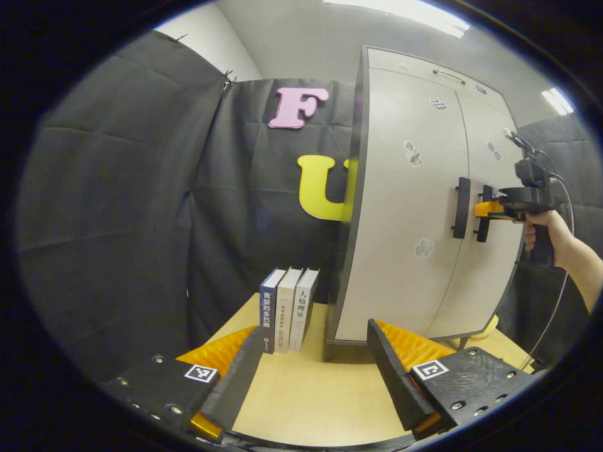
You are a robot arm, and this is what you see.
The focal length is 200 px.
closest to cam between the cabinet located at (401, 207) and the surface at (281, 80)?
the cabinet located at (401, 207)
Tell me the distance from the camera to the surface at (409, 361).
approximately 2.9in
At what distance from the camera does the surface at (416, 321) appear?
approximately 15.7in
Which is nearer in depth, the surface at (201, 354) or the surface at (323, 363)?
the surface at (201, 354)
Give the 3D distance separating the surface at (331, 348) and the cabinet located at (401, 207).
approximately 21.2in
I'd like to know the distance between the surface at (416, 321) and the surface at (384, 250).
approximately 9.8in
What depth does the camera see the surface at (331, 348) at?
approximately 21.3in
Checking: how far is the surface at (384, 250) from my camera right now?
approximately 15.6in
